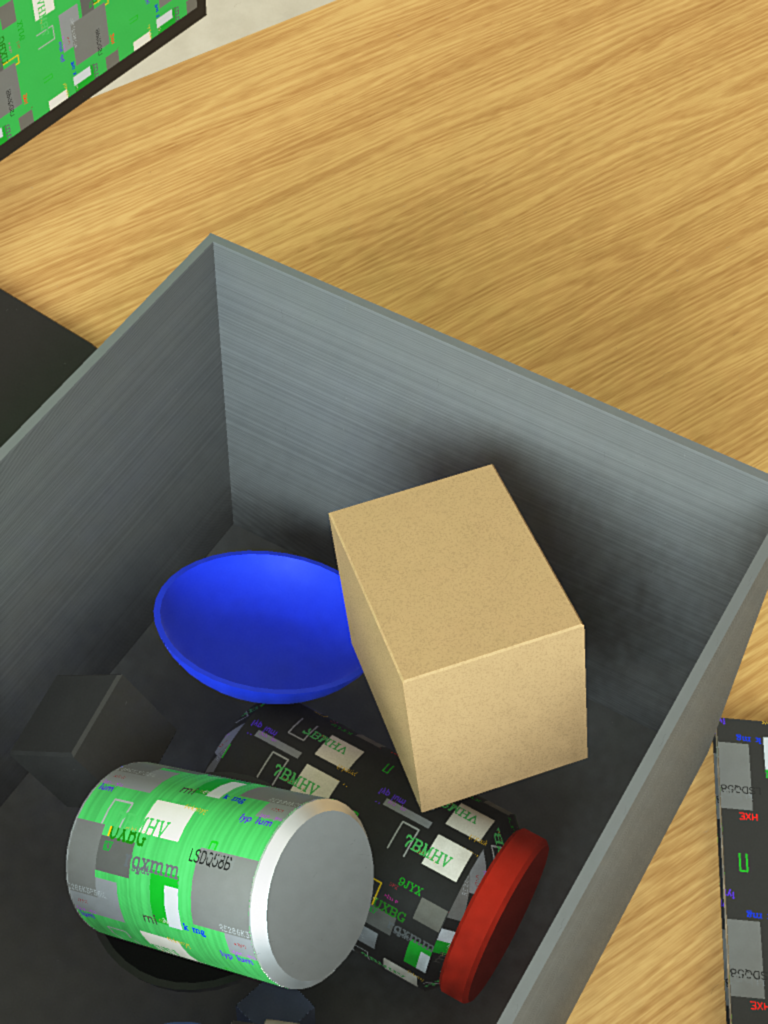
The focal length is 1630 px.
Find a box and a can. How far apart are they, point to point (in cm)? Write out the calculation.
Box: at (462, 636), depth ≈ 65.1 cm
Can: at (222, 872), depth ≈ 61.8 cm
Difference in the image plane ≈ 12.7 cm
Depth difference = 65.1 − 61.8 = 3.3 cm
Straight-line distance = √(difference in the image plane² + depth difference²) = √(12.7² + 3.3²) = 13.1 cm
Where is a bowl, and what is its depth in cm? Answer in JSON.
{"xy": [259, 626], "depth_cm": 81.3}
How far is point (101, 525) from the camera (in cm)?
79.0
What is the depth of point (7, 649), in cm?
75.7
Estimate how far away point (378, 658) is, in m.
0.69
